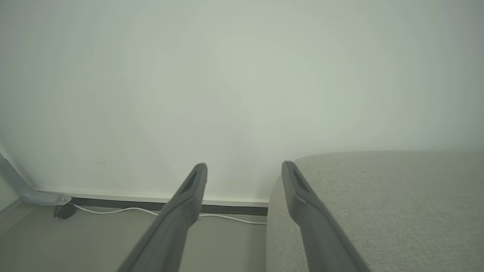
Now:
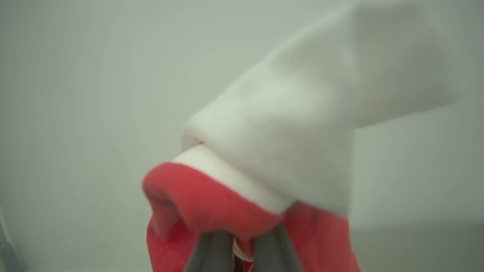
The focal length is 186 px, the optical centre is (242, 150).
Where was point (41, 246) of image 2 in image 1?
[35, 160]
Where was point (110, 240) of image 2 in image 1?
[107, 152]
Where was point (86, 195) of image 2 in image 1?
[62, 93]
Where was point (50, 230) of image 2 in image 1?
[38, 141]
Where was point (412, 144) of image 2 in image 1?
out of view
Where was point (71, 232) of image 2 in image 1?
[61, 143]
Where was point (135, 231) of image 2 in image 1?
[133, 142]
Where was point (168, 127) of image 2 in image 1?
out of view
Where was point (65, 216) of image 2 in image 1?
[48, 123]
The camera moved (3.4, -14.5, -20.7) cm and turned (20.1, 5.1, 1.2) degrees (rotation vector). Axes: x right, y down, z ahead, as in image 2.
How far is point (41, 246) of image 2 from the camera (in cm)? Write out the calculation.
Same point in image 1: (35, 160)
Lens distortion: too large to triangulate
Depth by eye ≈ 74.5 cm
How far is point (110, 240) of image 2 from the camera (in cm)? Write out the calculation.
Same point in image 1: (107, 152)
Lens distortion: small
Without the rotation = (107, 152) rotated by (-20.1, -5.1, -1.2) degrees = (69, 227)
Disparity in x = 69 − 110 = -41 px
Pixels from centre = 69 − 242 = -173 px
Depth = (focal length × move right − pixels from centre × move ahead) ÷ disparity = (186 × 3.4 − (-173) × (-20.7)) ÷ (-41) = (632.4 − 3581.1) ÷ (-41) = -2948.7 ÷ (-41) = 71.9 cm
